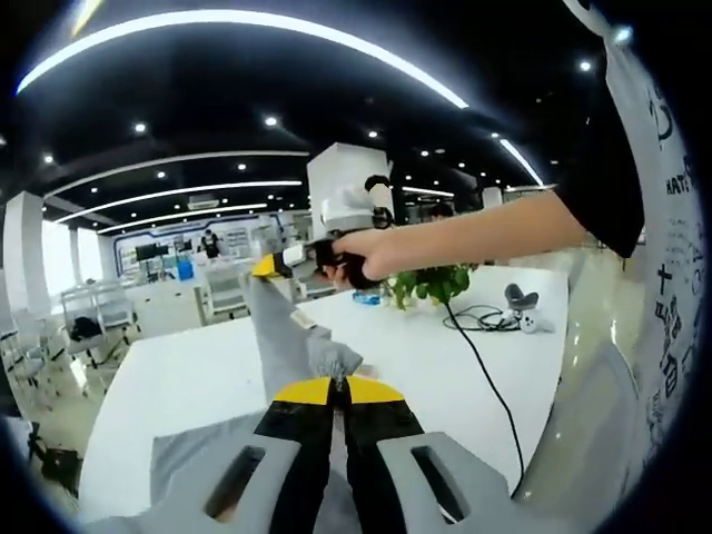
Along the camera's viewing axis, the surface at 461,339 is 2 feet out.
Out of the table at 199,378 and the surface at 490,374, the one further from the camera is the table at 199,378.
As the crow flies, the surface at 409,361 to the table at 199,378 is 2 feet.
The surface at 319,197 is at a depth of 13 feet.
